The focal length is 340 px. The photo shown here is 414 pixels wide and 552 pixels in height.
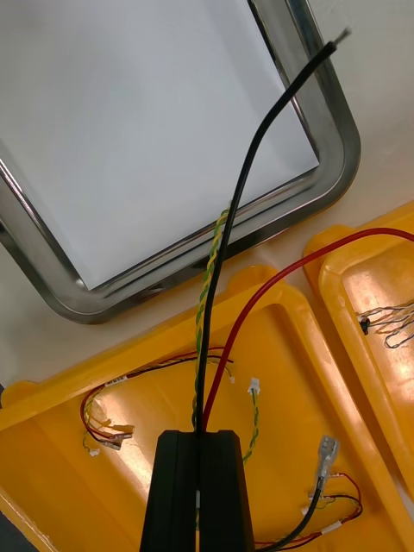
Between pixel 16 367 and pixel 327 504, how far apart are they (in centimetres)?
35.0

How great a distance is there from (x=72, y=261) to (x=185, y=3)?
204 millimetres

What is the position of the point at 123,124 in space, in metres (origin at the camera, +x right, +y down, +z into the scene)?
(-0.056, -0.111, 0.249)

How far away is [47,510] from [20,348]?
5.92 inches

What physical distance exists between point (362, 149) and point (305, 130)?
4.8cm

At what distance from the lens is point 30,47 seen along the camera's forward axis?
0.235 meters

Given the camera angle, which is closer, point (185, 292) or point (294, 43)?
point (294, 43)

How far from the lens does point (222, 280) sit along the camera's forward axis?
29.0 centimetres

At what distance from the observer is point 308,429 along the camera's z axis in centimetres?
33.1

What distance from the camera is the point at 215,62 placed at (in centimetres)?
23.5

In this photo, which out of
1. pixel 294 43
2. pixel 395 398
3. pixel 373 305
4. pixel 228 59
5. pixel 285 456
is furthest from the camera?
pixel 285 456

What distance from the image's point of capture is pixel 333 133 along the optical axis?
0.226 m

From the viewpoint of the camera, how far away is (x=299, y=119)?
24.5 centimetres

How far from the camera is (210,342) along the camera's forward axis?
30.5cm

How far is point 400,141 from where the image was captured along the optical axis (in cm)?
25.2

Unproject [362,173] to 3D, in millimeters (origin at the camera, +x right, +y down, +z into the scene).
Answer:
(126, -79, 260)

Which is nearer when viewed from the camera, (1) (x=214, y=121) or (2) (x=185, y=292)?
(1) (x=214, y=121)

